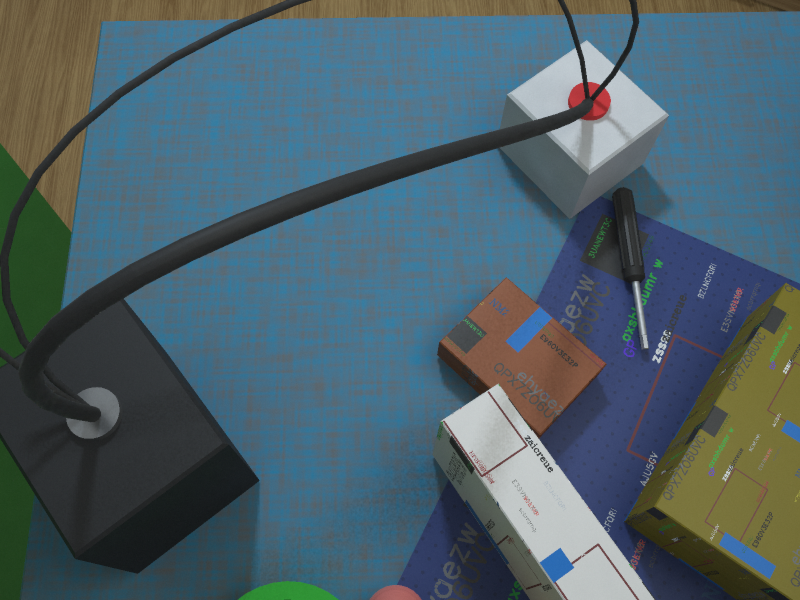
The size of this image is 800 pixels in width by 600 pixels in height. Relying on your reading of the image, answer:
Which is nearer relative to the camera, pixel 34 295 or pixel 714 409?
pixel 714 409

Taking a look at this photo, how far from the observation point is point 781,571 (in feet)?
1.46

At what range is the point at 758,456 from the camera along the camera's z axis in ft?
1.53

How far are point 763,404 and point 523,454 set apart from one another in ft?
0.51

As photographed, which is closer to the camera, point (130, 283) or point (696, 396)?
point (130, 283)

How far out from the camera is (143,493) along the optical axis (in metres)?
0.41

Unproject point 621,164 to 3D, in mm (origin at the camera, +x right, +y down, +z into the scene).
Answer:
(158, -97, 577)

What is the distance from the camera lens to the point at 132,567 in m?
0.48

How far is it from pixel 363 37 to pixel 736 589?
0.49 m

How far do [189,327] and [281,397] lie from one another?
0.08 m

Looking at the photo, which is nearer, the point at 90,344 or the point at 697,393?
the point at 90,344

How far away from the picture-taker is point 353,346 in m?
0.56

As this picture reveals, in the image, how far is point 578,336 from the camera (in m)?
0.56

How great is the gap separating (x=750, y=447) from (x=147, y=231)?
43.0cm

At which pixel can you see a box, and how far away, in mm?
(520, 355), 529 mm

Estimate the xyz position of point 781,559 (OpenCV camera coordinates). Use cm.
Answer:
(21.0, 14.3, 44.6)

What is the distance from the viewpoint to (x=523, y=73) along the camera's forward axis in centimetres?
65.2

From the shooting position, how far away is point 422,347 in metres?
0.56
